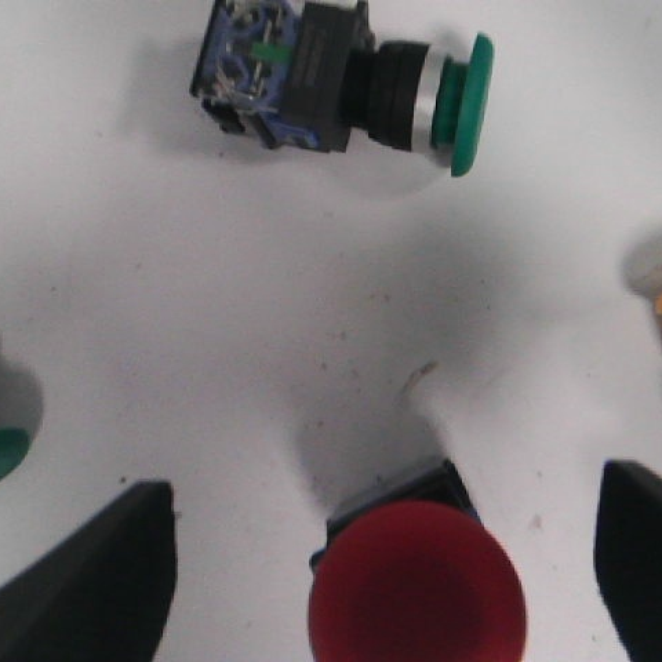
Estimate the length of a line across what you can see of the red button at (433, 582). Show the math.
Real size ≈ 3.6 cm
Edge pixels: (315, 582), (519, 582)
Apparent size = 519 - 315 = 204 px
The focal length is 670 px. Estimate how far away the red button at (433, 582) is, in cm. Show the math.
Depth = focal length * real size / apparent size = 670 * 3.6 / 204 = 11.8 cm
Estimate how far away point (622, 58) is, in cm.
20.6
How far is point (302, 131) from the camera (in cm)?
18.6
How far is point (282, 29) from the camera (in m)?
0.181
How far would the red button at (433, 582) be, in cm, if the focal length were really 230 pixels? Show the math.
Depth = focal length * real size / apparent size = 230 * 3.6 / 204 = 4.1 cm
